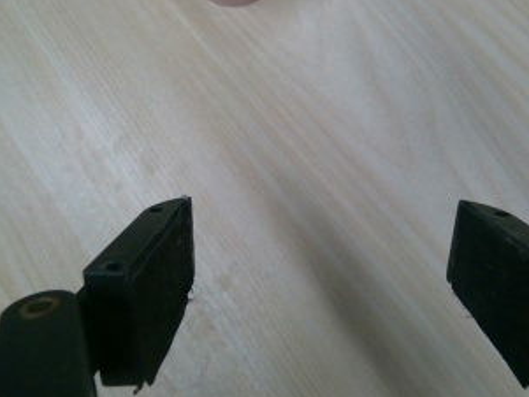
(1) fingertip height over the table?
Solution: 2 inches
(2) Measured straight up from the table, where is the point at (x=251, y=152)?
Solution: 0 inches
